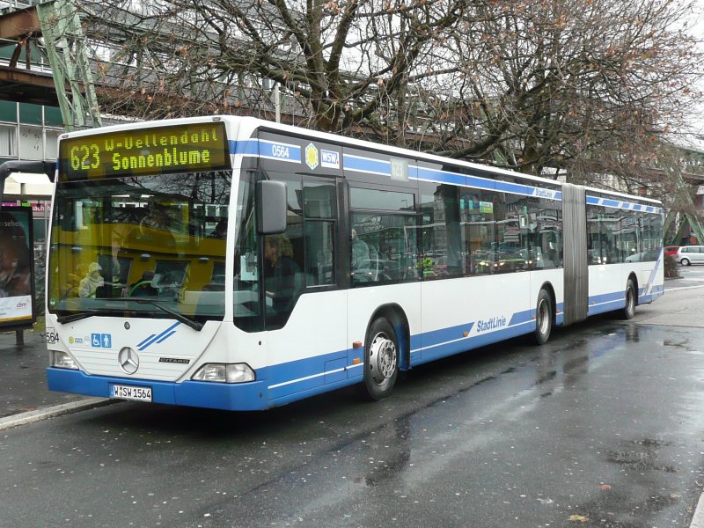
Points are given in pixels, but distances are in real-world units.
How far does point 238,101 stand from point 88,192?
8.95 meters

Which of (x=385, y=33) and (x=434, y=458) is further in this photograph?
(x=385, y=33)

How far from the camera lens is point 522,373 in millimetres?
10516

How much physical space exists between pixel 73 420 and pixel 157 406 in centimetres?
94

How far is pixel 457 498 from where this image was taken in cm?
523

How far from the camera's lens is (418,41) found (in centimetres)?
1334

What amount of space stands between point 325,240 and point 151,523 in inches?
138

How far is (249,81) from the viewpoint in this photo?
15586 mm

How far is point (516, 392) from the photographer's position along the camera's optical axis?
9156 mm

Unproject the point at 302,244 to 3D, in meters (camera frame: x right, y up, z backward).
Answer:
(-0.47, 0.19, -7.21)

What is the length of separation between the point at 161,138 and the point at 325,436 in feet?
10.0

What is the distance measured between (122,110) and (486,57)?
738cm

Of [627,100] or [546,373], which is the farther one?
[627,100]

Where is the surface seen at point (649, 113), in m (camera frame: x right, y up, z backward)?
(6.19, 3.15, -15.97)

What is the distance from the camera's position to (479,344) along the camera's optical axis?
10.9m

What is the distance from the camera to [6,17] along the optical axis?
1510 cm

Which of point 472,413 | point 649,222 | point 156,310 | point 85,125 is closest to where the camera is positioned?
point 156,310

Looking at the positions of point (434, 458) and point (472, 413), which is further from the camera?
point (472, 413)

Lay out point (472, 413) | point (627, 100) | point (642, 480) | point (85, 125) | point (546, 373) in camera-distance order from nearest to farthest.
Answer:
1. point (642, 480)
2. point (472, 413)
3. point (546, 373)
4. point (85, 125)
5. point (627, 100)

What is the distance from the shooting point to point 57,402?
8.41 meters

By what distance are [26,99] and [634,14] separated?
16.9 metres

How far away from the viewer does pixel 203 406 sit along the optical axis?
6516mm

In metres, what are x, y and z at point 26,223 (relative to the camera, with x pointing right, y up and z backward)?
(-5.52, 0.70, -13.02)
